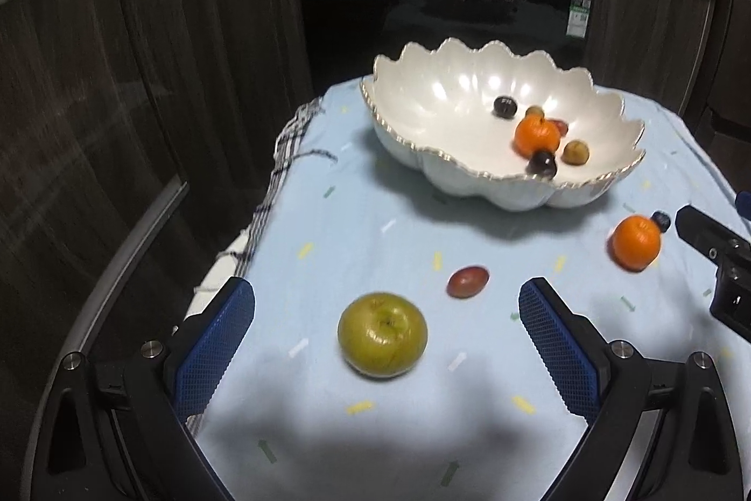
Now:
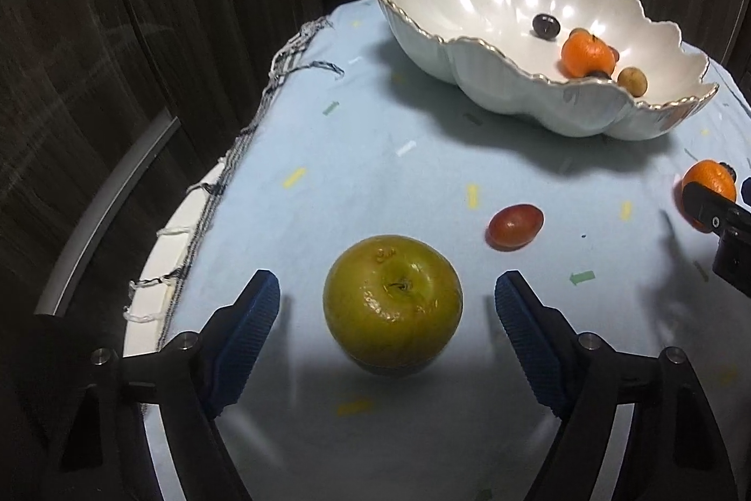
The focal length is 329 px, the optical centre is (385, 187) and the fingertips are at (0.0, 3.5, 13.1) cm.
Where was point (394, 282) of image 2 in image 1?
[383, 320]
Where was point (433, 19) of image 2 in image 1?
[410, 108]
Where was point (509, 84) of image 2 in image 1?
[461, 180]
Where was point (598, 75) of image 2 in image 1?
[542, 154]
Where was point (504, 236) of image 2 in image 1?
[459, 289]
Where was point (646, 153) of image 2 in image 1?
[584, 213]
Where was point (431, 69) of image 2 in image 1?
[406, 162]
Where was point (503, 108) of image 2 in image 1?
[460, 193]
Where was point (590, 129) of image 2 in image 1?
[528, 206]
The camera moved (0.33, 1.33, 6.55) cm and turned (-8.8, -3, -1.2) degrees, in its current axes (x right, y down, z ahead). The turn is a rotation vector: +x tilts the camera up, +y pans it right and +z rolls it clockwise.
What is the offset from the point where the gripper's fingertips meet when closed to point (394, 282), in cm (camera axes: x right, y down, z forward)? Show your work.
Match in image 1: (383, 320)
Lens distortion: too large to triangulate
Depth by eye ≈ 9.7 cm
Right of the camera = (x - centre x) * depth / focal length = (394 - 385) * 9.7 / 329 = 0.3 cm
Down from the camera = (y - centre y) * depth / focal length = (282 - 187) * 9.7 / 329 = 2.8 cm
From the fingertips = (right, down, depth) - fingertips = (0.3, 2.8, 9.7) - (0.0, 3.5, 13.1) = (0.3, -0.7, -3.4) cm
Between the fingers? maybe
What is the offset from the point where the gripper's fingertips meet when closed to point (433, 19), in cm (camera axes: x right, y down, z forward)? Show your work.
Match in image 1: (410, 108)
Lens distortion: too large to triangulate
Depth by eye ≈ 26.5 cm
Right of the camera ≈ 4.2 cm
Down from the camera ≈ -15.0 cm
From the fingertips = (right, down, depth) - fingertips = (4.2, -15.0, 26.5) - (0.0, 3.5, 13.1) = (4.2, -18.5, 13.4) cm
Between the fingers? no
